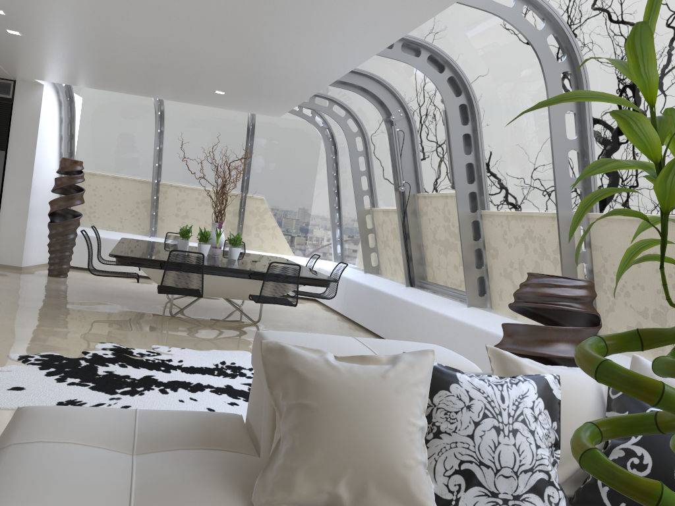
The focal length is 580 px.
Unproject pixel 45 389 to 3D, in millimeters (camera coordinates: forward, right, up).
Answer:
(3857, -1929, -903)

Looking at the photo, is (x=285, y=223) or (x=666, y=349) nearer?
(x=666, y=349)

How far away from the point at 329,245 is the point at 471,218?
16.8 feet

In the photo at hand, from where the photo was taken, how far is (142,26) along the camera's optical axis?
528 centimetres

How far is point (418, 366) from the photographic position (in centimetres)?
196

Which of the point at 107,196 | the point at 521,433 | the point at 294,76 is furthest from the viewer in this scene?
the point at 107,196

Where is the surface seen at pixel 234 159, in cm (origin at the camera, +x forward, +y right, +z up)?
(1033, -181, 166)

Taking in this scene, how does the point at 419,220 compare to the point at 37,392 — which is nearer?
the point at 37,392

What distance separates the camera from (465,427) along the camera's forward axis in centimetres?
190

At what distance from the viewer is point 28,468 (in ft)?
5.74

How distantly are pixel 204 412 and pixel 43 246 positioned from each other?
859 cm

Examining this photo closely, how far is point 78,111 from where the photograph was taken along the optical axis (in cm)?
1000

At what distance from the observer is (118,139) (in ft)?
33.4

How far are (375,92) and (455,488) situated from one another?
5.93 metres

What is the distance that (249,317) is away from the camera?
7.45 meters

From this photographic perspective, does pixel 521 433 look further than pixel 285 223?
No

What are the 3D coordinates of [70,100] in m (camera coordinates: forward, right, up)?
(9.86, -4.51, 2.58)

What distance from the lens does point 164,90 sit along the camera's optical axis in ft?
26.6

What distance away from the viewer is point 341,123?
870 cm

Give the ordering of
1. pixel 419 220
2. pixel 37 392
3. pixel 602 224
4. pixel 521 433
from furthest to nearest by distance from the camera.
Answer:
pixel 419 220 > pixel 602 224 > pixel 37 392 > pixel 521 433

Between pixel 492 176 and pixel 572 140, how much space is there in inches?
53.5

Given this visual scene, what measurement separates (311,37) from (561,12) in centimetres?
197

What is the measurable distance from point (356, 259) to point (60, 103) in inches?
220
